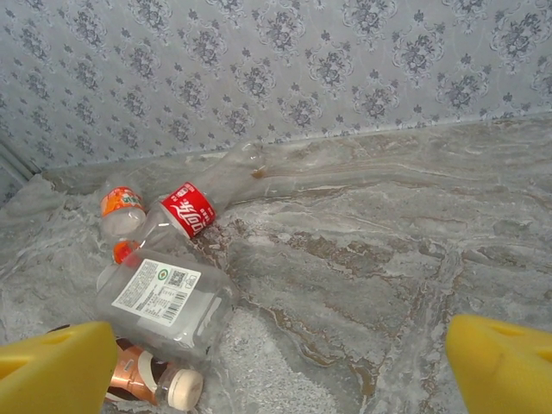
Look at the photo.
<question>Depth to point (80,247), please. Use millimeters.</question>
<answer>514 millimeters</answer>
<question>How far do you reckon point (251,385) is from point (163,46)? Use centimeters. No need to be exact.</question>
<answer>47 centimeters</answer>
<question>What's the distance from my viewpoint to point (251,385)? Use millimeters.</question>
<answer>305 millimeters</answer>
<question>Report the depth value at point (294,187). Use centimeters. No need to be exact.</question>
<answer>47 centimeters</answer>
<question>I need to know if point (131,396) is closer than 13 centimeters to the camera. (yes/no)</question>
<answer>No</answer>
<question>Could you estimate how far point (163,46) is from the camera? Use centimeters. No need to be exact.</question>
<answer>50 centimeters</answer>
